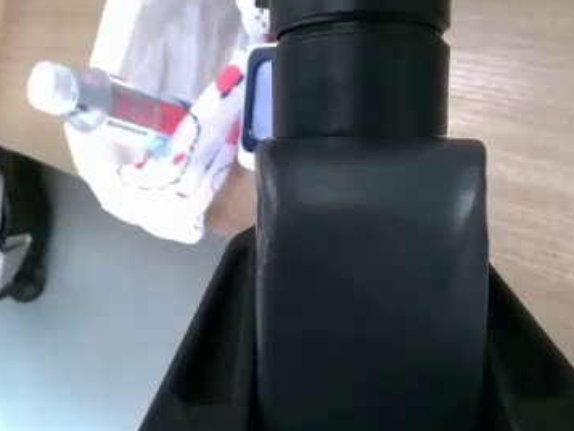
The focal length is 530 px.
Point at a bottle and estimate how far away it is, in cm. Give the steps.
Position in the image: (103, 108)
Opposite edges: (94, 133), (115, 77)
Size in the image = √((115 − 94)² + (133 − 77)²) = 60 px
Actual size ≈ 5.0 cm
Depth = focal length × actual size ÷ size in the image = 530 × 5.0 ÷ 60 = 44.2 cm
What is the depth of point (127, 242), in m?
1.804
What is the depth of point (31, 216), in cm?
199.8
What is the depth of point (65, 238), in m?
2.032
